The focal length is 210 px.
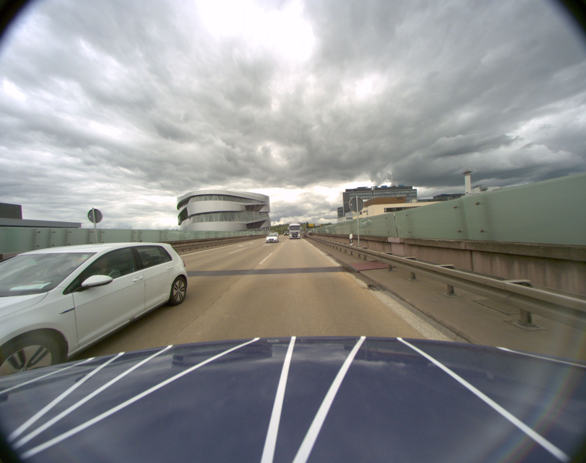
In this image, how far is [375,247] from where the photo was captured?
33.9 ft

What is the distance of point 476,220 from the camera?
14.8 feet

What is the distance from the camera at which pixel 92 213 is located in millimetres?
10512

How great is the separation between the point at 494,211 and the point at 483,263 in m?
1.12

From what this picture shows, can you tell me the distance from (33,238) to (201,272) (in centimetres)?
722

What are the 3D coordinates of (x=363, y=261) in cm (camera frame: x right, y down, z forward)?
(315, 126, 929)

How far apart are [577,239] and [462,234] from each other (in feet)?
6.94

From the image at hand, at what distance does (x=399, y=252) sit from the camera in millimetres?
8030

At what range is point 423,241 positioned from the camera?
21.3ft

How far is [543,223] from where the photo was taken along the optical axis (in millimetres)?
3289

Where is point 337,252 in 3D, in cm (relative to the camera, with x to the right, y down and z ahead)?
(282, 124, 1335)

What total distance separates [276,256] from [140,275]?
1092 cm

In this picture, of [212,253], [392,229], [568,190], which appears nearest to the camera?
[568,190]

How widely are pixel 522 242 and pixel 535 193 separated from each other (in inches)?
32.9

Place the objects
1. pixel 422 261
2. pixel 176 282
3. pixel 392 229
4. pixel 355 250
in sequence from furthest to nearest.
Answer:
pixel 355 250, pixel 392 229, pixel 422 261, pixel 176 282

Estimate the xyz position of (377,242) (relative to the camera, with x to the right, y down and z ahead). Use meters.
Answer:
(4.08, 0.45, 10.04)

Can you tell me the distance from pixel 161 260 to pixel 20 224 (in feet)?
261

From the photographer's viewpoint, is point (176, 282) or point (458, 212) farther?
point (458, 212)

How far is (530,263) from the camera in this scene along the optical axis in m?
3.42

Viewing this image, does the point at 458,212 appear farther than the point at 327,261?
No

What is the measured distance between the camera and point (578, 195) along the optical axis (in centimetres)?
284

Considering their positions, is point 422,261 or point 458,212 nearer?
point 458,212

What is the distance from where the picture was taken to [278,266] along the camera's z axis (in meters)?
9.95
